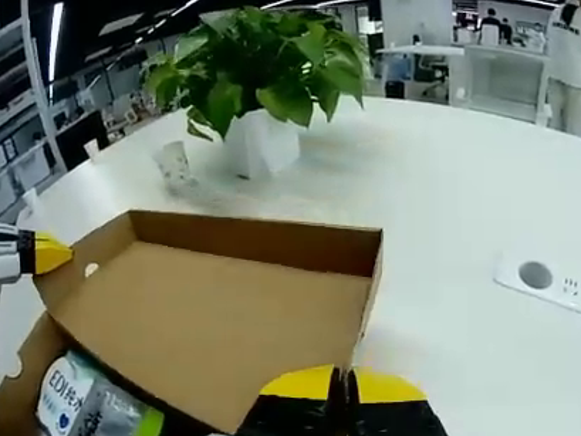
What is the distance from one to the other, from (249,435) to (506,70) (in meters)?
1.686

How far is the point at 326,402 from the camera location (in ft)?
0.264

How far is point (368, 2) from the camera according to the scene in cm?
438.6

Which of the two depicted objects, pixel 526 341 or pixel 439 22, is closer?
pixel 526 341

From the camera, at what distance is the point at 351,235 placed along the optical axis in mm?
209

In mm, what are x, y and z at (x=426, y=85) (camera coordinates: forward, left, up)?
(3528, -1799, 1853)

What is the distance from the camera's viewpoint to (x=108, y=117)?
4469mm

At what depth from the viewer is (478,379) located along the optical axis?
0.175 metres

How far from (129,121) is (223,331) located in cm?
536.6

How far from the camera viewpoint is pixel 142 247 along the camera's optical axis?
1.006 feet

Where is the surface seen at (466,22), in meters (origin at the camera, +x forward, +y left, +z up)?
(4.025, -3.089, 3.787)

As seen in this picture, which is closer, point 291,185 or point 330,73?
point 330,73

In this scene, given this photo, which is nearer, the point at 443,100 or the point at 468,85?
the point at 468,85

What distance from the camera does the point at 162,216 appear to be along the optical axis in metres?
0.290

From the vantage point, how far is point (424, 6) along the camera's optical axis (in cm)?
380.4

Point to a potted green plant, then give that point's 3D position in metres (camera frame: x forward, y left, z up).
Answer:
(262, 63), at (0.399, 0.049, 0.226)

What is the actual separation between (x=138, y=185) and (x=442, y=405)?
2.396 feet

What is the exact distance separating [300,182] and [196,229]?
9.90 inches

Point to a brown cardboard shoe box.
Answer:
[16, 409]
